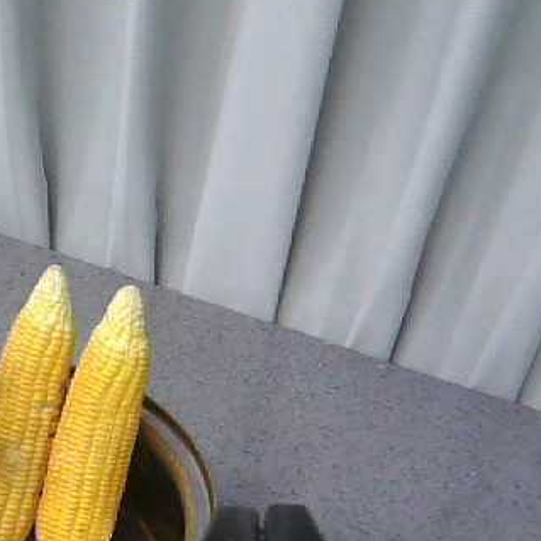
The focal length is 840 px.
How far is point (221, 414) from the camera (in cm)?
73.2
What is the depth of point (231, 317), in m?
0.83
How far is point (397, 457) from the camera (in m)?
0.72
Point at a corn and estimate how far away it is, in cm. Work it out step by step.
Position in the image: (100, 418)
Edges: (61, 416), (135, 433)
Size in pixels = √((135 − 61)² + (433 − 416)²) = 76 px
Actual size ≈ 4.6 cm
Depth = focal length × actual size / size in pixels = 840 × 4.6 / 76 = 50.8 cm
